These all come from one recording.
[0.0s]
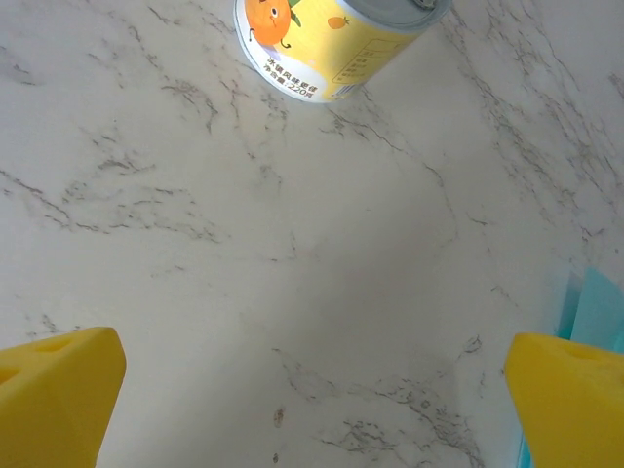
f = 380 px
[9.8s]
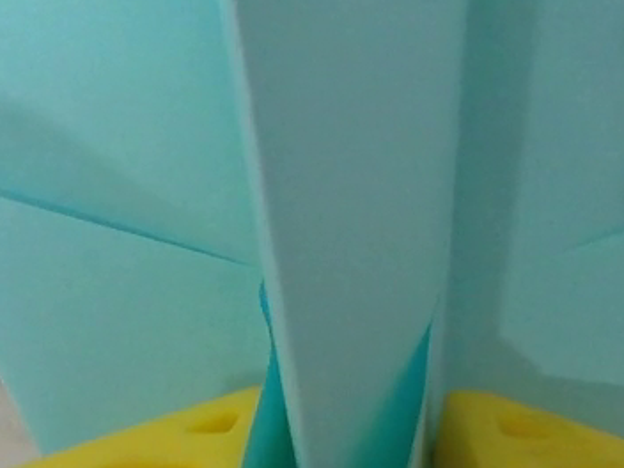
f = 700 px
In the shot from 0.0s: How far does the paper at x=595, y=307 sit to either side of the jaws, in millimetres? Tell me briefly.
189 mm right, more or less.

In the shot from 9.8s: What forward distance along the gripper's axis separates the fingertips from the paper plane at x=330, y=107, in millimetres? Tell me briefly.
6 mm or so.

